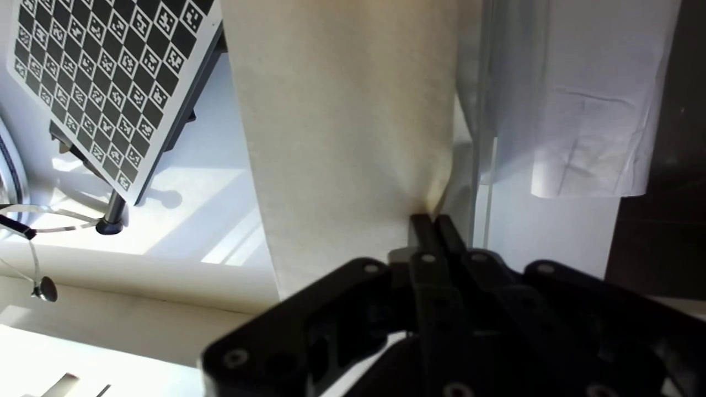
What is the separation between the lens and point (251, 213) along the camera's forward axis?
1.651 ft

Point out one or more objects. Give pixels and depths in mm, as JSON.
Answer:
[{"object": "checkered board", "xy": [111, 82], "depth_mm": 361}, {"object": "white paper towel", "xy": [342, 127], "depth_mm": 168}]

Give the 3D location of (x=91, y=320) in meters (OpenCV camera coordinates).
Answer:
(-0.424, 0.194, 0.651)

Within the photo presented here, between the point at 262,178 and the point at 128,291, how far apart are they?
2.018ft

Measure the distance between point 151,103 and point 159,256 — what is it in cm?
33.1

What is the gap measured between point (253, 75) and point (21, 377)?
933 millimetres

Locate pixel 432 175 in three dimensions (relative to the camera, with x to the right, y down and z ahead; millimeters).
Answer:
(31, -10, 165)

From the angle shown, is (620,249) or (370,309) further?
(620,249)

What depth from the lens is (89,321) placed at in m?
0.649

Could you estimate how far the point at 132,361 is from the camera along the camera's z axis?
23.23 inches

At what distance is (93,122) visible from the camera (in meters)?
0.394

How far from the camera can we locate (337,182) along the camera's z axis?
18.1 cm

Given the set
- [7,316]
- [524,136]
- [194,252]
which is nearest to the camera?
[524,136]

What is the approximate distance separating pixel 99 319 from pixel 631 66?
0.766 meters

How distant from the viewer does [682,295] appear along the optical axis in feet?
1.356

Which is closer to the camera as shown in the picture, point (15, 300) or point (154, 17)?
point (154, 17)

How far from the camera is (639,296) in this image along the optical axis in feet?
0.354

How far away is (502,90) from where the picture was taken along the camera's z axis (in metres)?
0.341
